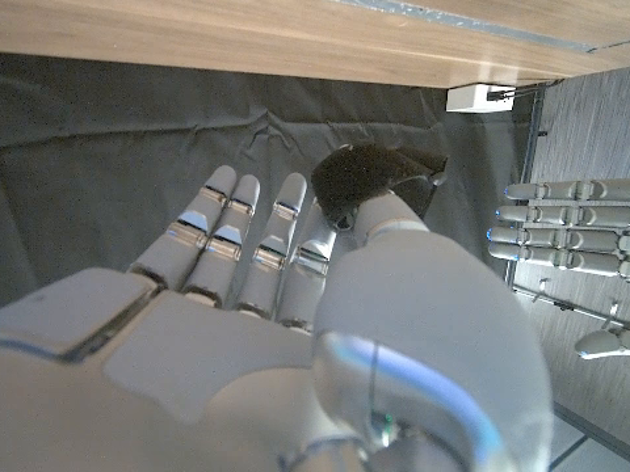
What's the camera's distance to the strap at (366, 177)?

10.8 centimeters

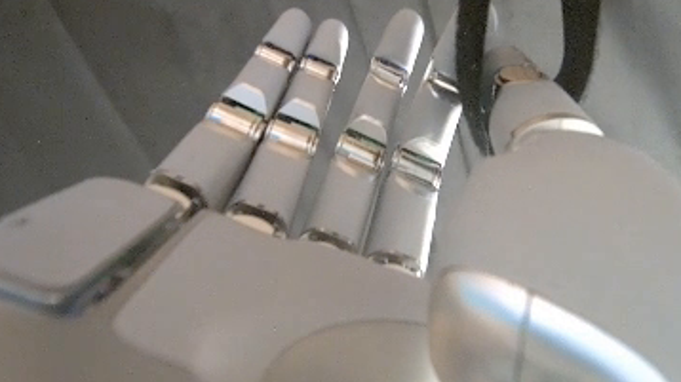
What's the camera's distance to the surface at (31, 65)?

47.3 centimeters

